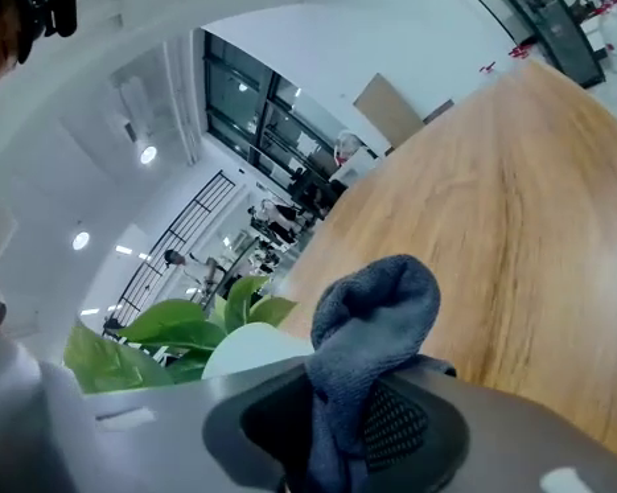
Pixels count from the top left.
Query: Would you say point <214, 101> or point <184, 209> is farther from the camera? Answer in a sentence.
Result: Seen from the camera, of point <214, 101> and point <184, 209> the further one is point <184, 209>.
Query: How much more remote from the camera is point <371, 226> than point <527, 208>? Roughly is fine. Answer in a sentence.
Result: Compared with point <527, 208>, point <371, 226> is farther from the lens by 0.3m.
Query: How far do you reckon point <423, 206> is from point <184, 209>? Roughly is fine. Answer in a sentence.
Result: The actual distance between point <423, 206> and point <184, 209> is close to 7.7m.
